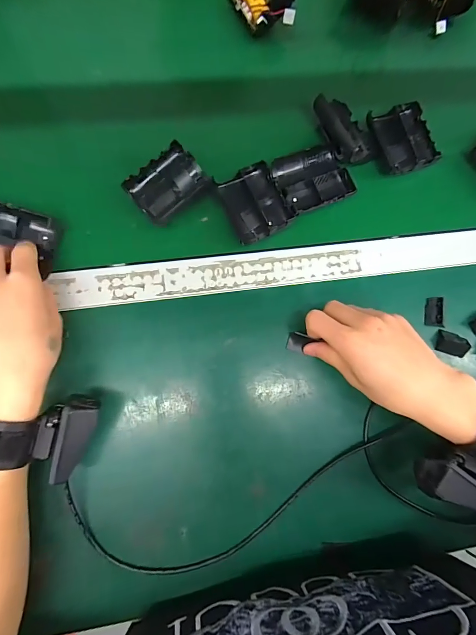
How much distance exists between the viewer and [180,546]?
0.318m

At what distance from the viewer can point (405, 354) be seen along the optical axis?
0.927 feet

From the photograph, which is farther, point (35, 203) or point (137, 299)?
point (35, 203)

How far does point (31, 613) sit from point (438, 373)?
0.393 metres

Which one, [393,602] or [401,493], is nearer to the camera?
[393,602]

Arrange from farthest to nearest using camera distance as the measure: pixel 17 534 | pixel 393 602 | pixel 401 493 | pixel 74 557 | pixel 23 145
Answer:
pixel 23 145 → pixel 401 493 → pixel 74 557 → pixel 17 534 → pixel 393 602

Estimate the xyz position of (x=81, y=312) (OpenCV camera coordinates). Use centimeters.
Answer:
(-15.8, -0.5, 33.6)

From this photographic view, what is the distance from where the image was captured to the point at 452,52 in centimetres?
55.3

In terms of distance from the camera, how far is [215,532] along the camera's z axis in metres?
0.323

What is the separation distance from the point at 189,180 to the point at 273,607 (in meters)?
0.399

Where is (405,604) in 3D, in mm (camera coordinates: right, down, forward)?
(118, 203, 235)

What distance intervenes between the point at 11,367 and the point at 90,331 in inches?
3.64

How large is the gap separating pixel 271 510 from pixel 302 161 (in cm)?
37.8

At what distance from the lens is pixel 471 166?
41.3 cm

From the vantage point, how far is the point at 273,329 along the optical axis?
36.8 centimetres

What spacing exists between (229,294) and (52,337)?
17.4 centimetres

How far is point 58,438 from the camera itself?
0.274 metres

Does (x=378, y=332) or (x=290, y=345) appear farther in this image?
(x=290, y=345)

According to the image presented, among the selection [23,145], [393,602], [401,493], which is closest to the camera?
[393,602]

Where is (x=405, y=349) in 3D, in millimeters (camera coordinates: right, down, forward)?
(144, 27, 286)

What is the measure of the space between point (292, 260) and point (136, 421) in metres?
0.239

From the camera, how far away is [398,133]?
39.7 centimetres

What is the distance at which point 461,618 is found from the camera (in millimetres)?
217
